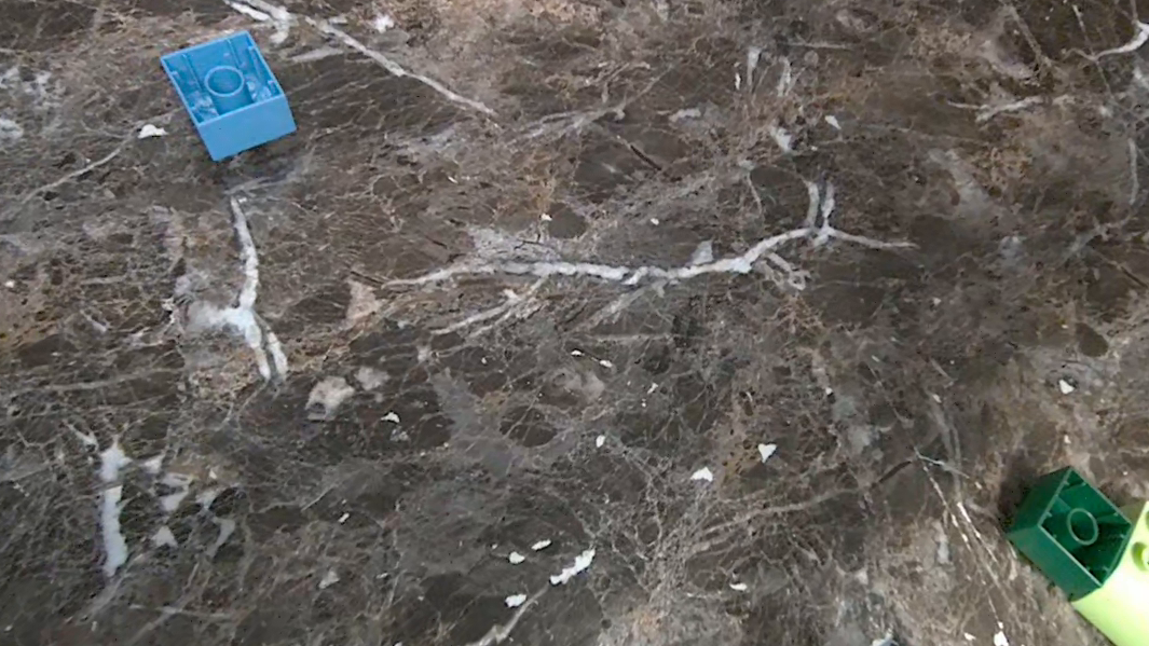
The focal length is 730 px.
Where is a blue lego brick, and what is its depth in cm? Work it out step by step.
Position in the image: (224, 83)
Opposite edges: (190, 114), (270, 71)
Size in pixels = √((270 − 190)² + (114 − 71)²) = 91 px
True size ≈ 3.2 cm
Distance = focal length × true size ÷ size in pixels = 730 × 3.2 ÷ 91 = 25.7 cm
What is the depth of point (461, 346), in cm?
27.3
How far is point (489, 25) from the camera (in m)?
0.328
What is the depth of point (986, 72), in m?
0.390
